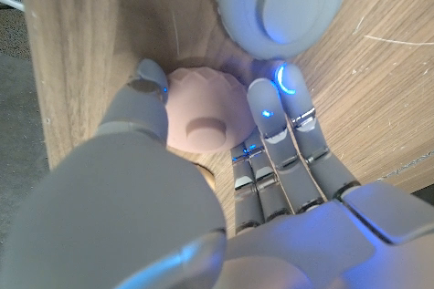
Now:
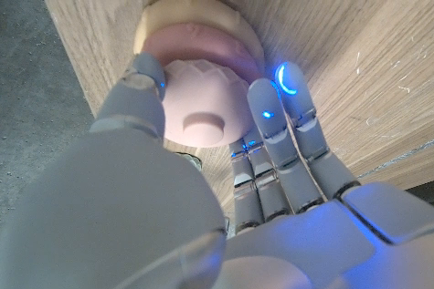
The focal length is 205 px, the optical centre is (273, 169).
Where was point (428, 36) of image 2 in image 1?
hidden
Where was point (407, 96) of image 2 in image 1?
hidden
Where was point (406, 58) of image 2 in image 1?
hidden
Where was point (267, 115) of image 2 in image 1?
moved
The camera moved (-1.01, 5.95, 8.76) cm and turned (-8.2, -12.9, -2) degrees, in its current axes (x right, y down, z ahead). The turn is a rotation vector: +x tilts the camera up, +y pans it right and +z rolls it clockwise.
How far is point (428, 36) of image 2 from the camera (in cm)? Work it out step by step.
In image 1: hidden, so can't triangulate
Depth by eye ≈ 16.4 cm
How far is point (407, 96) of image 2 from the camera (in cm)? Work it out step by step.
In image 1: hidden, so can't triangulate
Depth by eye ≈ 22.7 cm
